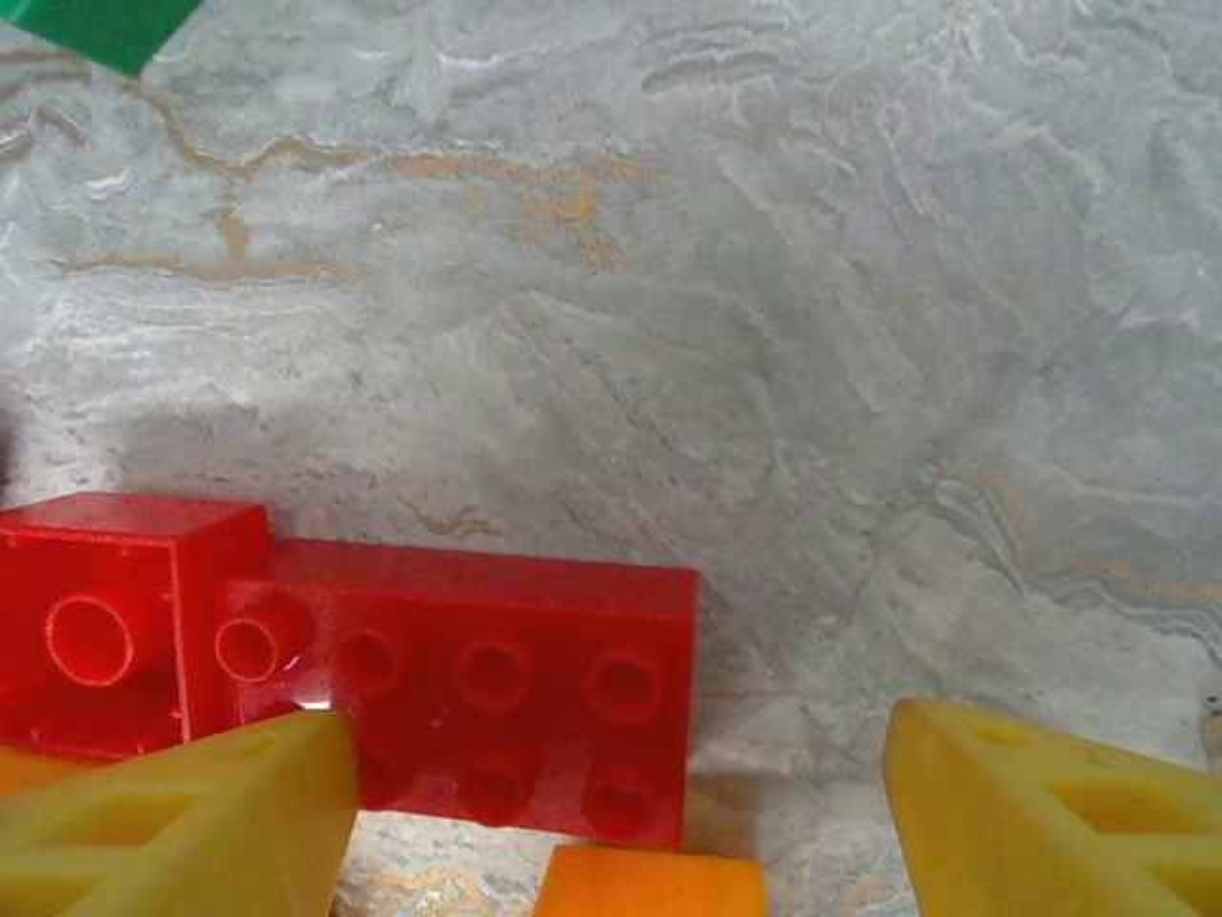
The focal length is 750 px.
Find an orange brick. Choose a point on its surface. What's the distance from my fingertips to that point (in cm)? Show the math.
Where the fingertips would meet: at (622, 741), depth ~ 9.3 cm
Orange brick: at (650, 885), depth ~ 10.5 cm
Forward = object depth - fingertip depth = 10.5 - 9.3 = 1.2 cm
Right of the fingertips ~ 0.4 cm
Down from the fingertips ~ 2.5 cm
Total distance = sqrt(forward**2 + right**2 + down**2) = sqrt(1.2**2 + 0.4**2 + 2.5**2) = 2.8 cm
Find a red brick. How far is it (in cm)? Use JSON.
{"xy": [480, 690], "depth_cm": 9.4}
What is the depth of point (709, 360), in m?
0.102
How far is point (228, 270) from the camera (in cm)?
11.0
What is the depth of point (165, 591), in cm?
10.2
